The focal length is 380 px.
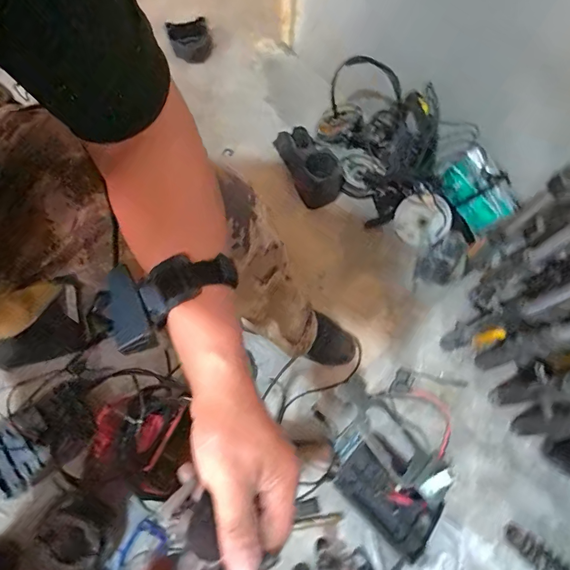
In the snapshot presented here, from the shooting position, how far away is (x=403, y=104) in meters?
0.831

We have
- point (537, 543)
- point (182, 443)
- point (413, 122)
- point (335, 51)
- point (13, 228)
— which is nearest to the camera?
point (13, 228)

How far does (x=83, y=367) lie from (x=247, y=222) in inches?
21.65

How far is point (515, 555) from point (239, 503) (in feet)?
2.290

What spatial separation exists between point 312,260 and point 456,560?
2.058 ft

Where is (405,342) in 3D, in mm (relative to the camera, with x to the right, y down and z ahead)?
(259, 123, 815)

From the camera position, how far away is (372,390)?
766 millimetres

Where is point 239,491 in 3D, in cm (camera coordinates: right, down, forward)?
(-2.9, 13.0, 23.9)

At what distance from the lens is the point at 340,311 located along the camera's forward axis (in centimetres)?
83.4

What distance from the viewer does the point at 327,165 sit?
3.090 ft

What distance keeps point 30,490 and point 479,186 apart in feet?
3.412

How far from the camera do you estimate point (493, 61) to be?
623 millimetres

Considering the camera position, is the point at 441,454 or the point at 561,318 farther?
the point at 441,454

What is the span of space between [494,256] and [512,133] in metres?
0.257

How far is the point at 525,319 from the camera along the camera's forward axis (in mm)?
665

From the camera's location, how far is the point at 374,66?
832mm

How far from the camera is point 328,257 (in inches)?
34.79

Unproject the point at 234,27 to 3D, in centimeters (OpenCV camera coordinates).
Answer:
(-15.8, -81.0, 119.3)

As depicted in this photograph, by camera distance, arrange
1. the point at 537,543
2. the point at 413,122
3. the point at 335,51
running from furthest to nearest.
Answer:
1. the point at 335,51
2. the point at 413,122
3. the point at 537,543

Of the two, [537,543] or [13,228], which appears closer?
[13,228]

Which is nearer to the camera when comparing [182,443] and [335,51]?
[182,443]

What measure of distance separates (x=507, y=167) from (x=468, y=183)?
8.7cm

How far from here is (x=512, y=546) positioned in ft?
2.208
